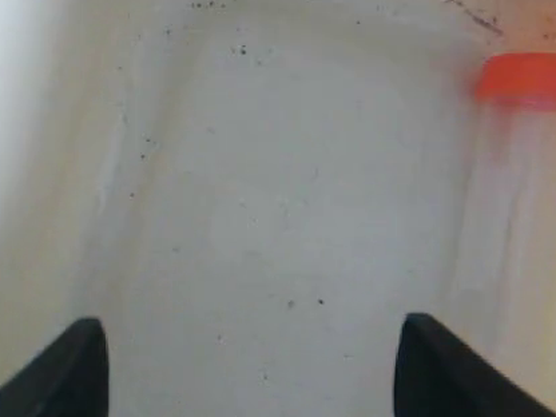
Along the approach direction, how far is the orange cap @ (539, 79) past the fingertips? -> about 0.108 metres
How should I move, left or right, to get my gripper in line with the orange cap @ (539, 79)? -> right
